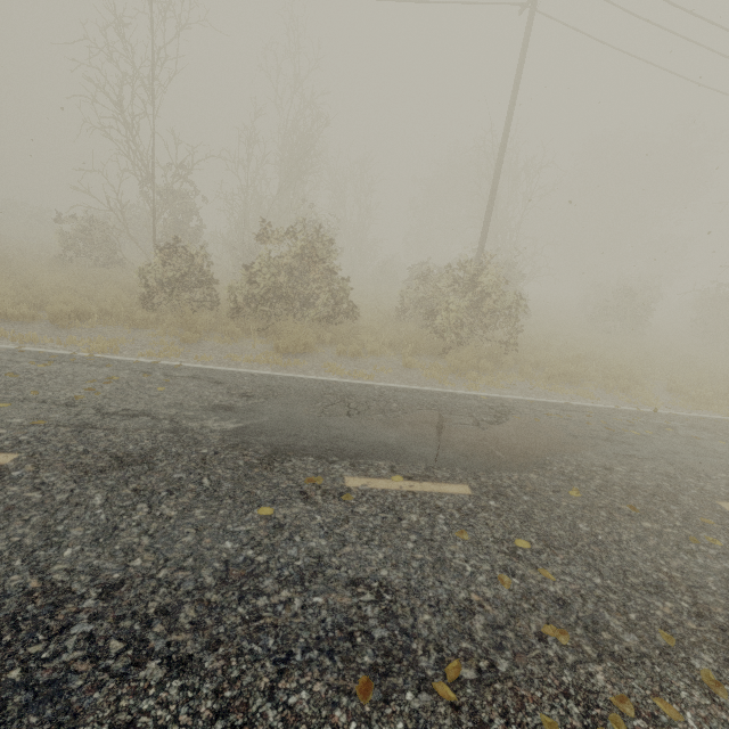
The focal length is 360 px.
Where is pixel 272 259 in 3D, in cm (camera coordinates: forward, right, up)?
(1158, -291, 335)

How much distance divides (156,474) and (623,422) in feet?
27.2

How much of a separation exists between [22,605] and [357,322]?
488 inches

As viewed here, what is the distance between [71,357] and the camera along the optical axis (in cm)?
682

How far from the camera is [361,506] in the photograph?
3848mm

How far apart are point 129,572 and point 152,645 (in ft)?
2.14

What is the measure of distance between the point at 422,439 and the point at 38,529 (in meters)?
4.33

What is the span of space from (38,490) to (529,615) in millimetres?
4509

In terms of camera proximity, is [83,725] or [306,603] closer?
[83,725]

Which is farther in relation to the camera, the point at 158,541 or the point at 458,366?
the point at 458,366

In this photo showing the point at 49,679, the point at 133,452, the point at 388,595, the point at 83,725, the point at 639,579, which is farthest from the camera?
the point at 133,452

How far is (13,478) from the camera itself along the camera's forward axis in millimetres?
3535

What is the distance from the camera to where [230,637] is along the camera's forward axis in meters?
2.47

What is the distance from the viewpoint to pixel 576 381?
10242mm

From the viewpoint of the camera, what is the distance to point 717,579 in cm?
357

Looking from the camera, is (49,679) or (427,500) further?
(427,500)

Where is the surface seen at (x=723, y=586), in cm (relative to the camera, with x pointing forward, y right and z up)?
(350, 345, -212)

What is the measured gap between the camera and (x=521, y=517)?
403 cm

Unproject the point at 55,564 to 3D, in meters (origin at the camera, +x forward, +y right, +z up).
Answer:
(2.78, -2.35, -1.52)

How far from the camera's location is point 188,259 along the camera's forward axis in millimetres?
11445

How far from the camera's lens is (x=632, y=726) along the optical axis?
7.60 feet

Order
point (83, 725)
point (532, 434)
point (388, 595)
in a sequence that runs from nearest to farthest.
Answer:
point (83, 725)
point (388, 595)
point (532, 434)
